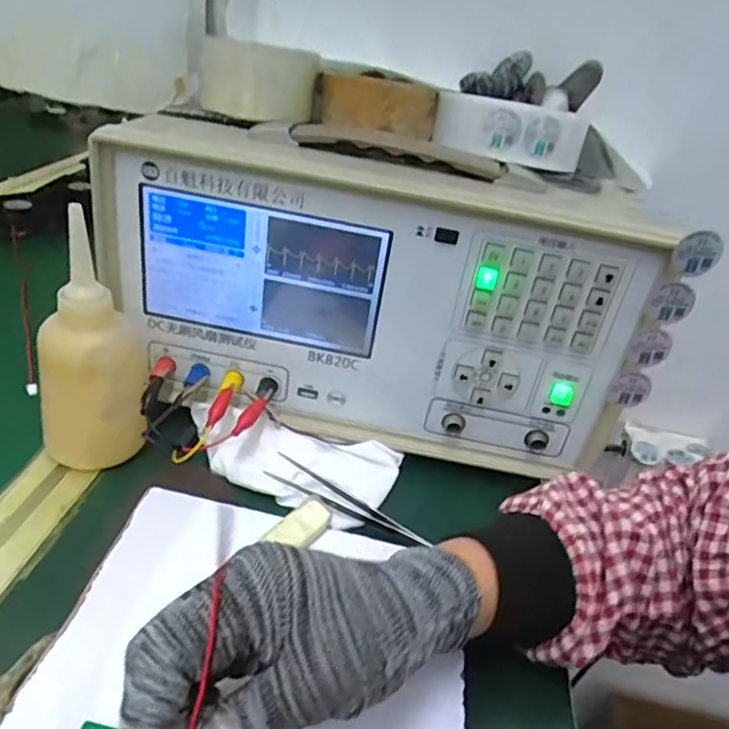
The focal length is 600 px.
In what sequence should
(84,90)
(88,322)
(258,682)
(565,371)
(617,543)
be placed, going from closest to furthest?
(258,682) → (617,543) → (88,322) → (565,371) → (84,90)

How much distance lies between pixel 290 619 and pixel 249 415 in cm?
18.8

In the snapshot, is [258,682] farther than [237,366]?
No

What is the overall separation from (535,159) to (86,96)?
41.1cm

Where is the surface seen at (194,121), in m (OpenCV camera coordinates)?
(-0.117, -0.167, 0.413)

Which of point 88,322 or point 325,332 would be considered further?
point 325,332

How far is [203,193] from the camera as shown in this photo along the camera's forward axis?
36.3cm

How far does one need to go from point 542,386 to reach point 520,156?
155 mm

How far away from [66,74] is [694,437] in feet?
2.276

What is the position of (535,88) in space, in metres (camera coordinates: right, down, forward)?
(0.117, -0.188, 0.409)

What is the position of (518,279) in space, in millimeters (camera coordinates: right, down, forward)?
(92, -50, 358)

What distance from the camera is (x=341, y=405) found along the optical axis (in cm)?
42.7

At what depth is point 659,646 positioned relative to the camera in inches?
12.95

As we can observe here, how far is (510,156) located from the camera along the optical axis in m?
0.400

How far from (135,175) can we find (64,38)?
0.858 ft

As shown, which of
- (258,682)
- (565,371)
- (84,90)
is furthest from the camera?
(84,90)

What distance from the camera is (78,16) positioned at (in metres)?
0.508

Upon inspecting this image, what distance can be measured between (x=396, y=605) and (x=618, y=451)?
460 millimetres

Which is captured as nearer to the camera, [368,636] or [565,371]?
[368,636]

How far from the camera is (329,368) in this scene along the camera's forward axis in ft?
1.359

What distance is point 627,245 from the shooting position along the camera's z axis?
341mm

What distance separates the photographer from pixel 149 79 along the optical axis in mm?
523

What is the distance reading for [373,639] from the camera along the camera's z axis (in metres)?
0.224
